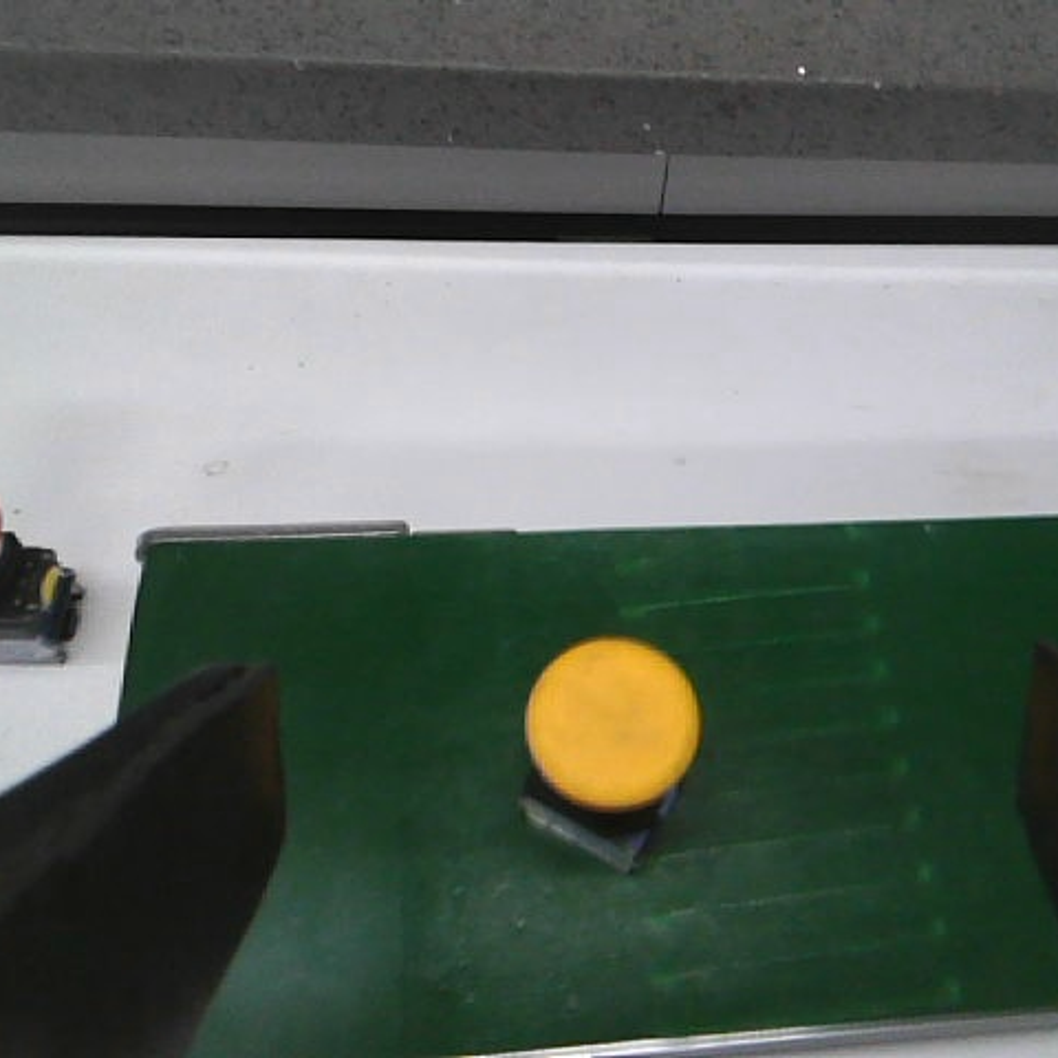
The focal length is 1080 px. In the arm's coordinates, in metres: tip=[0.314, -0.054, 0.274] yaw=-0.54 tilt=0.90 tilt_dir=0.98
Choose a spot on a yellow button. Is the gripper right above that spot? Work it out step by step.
Yellow button: at (613, 706)
Going straight down, the gripper lands at: (572, 995)
Gap right in the picture ≈ 0.005 m
Gap up in the picture ≈ 0.056 m
Picture right, in the arm's axes = (cos(yaw), sin(yaw)) = (cos(-0.54), sin(-0.54)) = (0.858, -0.514)
Picture up, in the arm's axes = (-sin(yaw), cos(yaw)) = (0.514, 0.858)
Move = gap right × picture right + gap up × picture up = 0.005 × (0.858, -0.514) + 0.056 × (0.514, 0.858) = (0.033, 0.045) m
New position = tip + move = (0.314, -0.054) + (0.033, 0.045) = (0.347, -0.009) m
Length of the move = √(0.033² + 0.045²) = 0.056 m
Lined up (within 0.02 m)? 0.056 ≥ 0.02, so no
